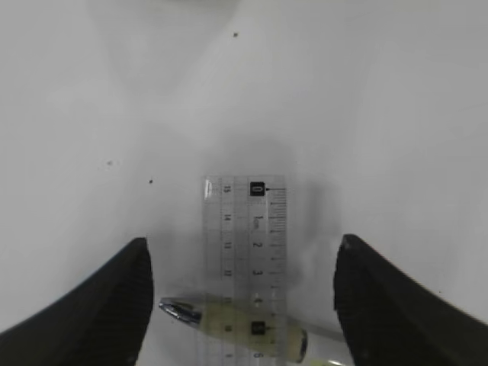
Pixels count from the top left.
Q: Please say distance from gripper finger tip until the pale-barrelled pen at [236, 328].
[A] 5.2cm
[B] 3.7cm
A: [B]
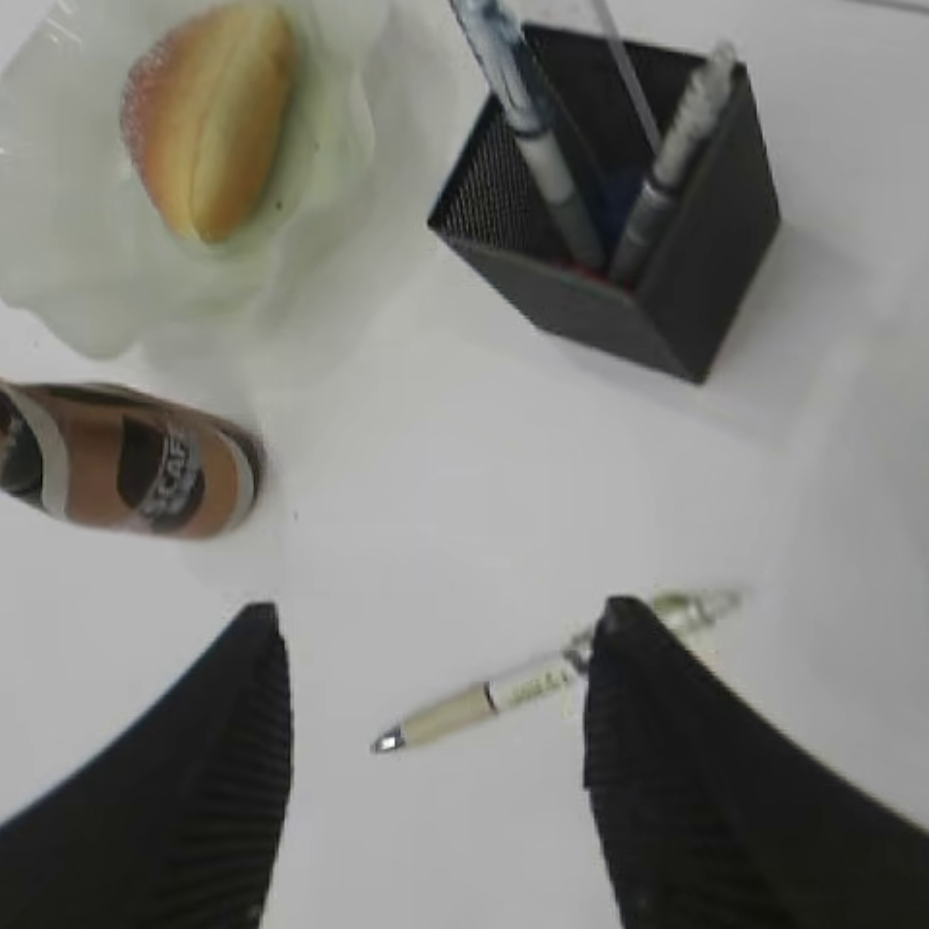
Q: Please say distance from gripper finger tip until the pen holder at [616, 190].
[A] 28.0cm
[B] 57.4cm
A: [A]
